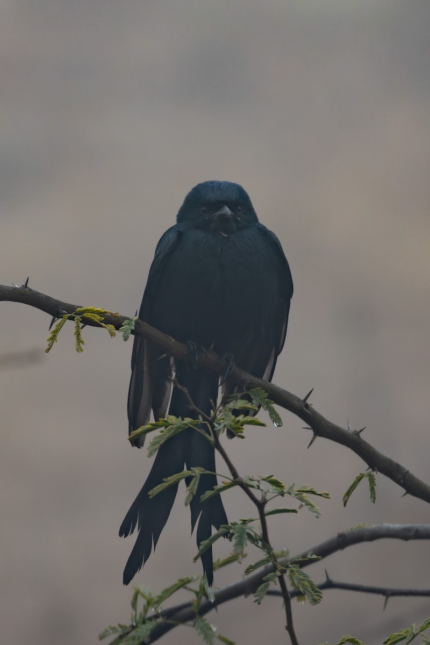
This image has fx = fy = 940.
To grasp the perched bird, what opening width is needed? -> About 3.5 inches.
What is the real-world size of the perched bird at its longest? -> About 10.0 inches.
